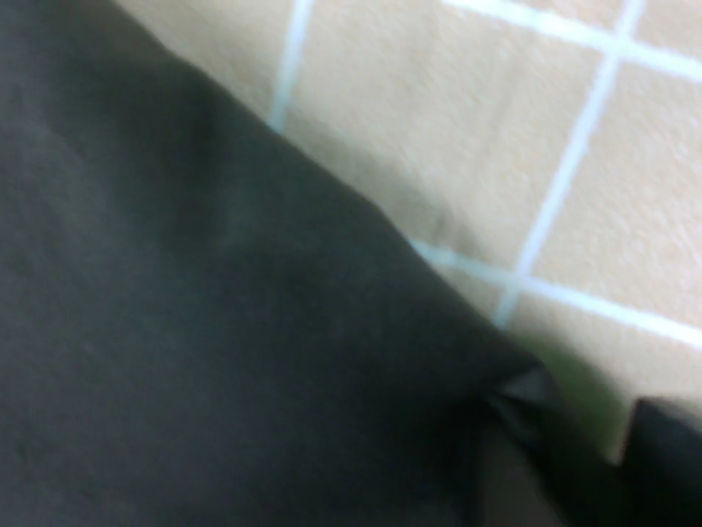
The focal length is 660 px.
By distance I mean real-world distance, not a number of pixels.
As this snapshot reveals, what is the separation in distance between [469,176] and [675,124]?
0.03 m

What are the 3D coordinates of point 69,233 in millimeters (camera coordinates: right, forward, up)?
(-52, 120, 5)

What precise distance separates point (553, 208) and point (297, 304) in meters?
0.05

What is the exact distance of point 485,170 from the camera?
11.0cm

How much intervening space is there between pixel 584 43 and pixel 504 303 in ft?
0.14

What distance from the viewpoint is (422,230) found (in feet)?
0.38

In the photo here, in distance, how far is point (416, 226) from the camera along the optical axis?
0.380 feet

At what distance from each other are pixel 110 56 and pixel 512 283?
7.9 centimetres

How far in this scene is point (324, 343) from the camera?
0.394 feet

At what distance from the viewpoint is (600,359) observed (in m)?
0.12

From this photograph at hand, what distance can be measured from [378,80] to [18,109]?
63 millimetres

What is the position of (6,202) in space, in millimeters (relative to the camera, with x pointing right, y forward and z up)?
(-63, 120, 11)

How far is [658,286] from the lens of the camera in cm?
11.3

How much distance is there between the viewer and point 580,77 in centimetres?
10.4

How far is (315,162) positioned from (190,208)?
0.02m

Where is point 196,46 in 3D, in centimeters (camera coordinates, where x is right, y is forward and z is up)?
(-2.6, 11.0, 3.6)

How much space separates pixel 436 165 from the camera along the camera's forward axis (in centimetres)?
11.1

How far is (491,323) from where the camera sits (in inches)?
4.71
